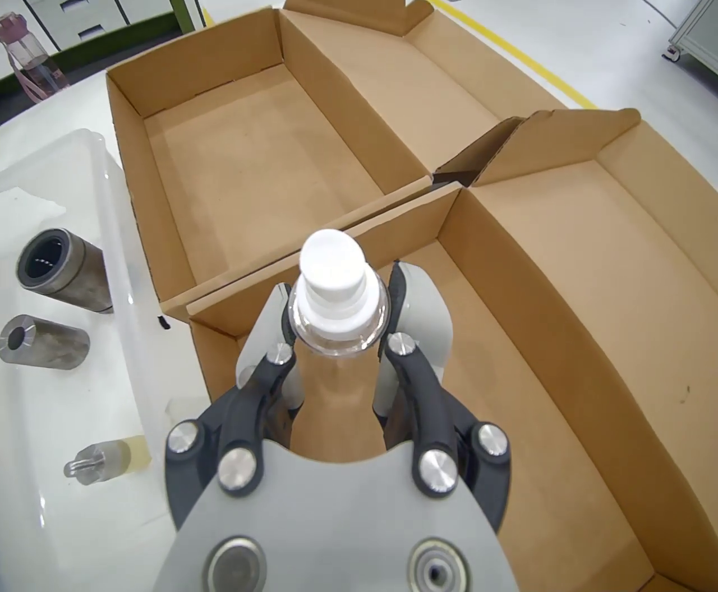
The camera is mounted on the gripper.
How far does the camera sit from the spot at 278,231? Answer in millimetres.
roughly 256 millimeters
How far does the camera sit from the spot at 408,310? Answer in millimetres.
roughly 102 millimeters
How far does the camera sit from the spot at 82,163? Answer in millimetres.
roughly 201 millimeters
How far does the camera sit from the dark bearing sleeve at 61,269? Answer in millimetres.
roughly 176 millimeters
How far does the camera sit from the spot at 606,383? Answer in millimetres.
roughly 151 millimeters
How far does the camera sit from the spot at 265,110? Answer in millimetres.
roughly 316 millimeters
